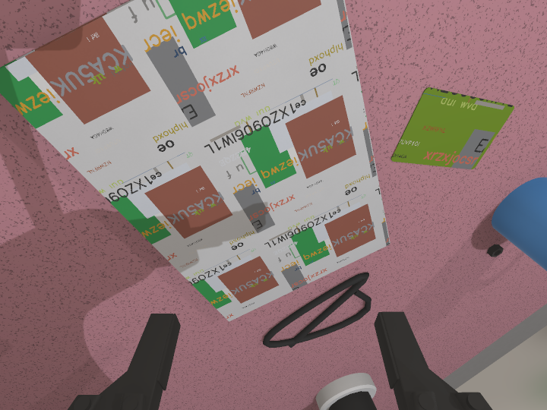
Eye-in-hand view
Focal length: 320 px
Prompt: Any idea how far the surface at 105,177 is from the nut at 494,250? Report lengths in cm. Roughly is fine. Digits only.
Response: 38

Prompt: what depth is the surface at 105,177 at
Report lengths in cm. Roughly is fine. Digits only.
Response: 17

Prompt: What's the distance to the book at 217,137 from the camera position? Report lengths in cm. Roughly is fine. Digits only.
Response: 17

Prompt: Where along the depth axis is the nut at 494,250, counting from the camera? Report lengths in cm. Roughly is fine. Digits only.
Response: 34

